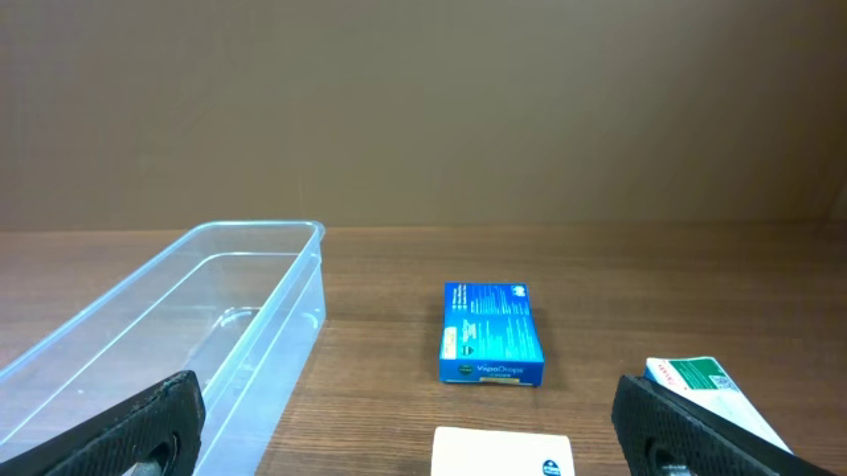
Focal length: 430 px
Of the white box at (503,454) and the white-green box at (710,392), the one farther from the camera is the white-green box.
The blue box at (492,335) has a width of 0.08 m.
